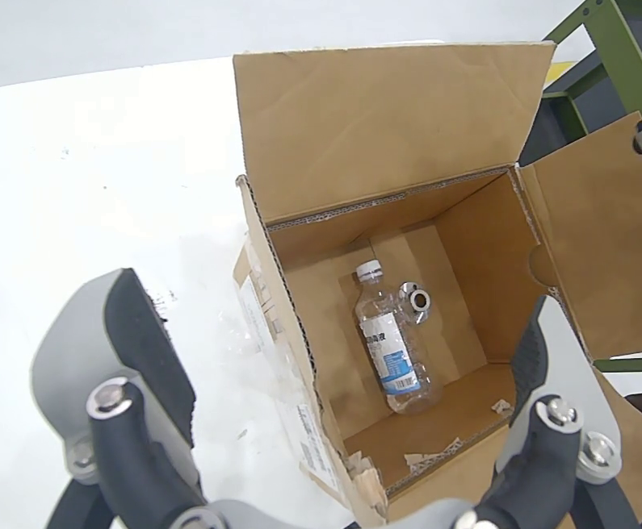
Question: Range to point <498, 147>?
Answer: 38.8cm.

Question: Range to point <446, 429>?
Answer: 35.9cm.

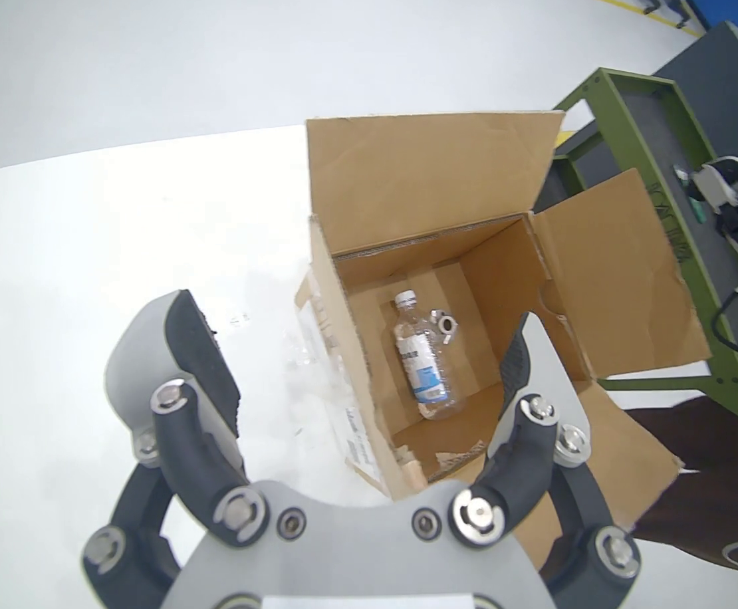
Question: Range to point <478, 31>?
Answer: 177.5cm.

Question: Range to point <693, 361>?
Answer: 33.5cm.

